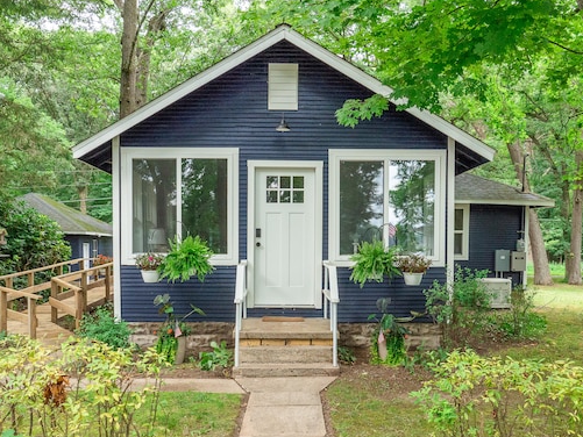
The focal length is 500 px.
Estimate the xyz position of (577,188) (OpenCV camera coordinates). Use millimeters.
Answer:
(9734, -1000, 17738)

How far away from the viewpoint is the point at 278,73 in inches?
292

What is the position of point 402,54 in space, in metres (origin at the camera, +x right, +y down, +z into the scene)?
(1.58, -2.36, 7.39)

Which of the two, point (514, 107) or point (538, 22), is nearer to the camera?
point (538, 22)

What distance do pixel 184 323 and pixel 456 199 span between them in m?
9.71

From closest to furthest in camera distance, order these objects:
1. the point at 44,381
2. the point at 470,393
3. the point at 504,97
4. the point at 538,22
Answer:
the point at 44,381
the point at 470,393
the point at 538,22
the point at 504,97

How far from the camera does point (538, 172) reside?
23.9 meters

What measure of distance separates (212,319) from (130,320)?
3.90ft

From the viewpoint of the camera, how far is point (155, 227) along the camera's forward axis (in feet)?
23.8

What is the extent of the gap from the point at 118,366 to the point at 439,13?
20.1 feet

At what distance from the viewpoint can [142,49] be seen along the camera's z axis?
14.9 m

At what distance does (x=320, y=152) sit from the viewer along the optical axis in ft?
24.4

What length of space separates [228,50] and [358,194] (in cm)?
1107

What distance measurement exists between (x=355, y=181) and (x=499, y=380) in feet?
17.0

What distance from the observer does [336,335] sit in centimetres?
660

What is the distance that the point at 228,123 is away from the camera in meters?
7.34

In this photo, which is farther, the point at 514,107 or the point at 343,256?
the point at 514,107

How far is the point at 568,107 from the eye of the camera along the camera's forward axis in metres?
17.3

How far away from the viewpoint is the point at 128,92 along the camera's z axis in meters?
12.0

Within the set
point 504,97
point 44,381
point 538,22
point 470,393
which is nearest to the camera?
point 44,381

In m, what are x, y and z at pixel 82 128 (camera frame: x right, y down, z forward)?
(-10.87, -4.68, 25.73)

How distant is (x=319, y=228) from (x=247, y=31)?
10167 mm

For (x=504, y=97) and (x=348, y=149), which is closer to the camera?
(x=348, y=149)
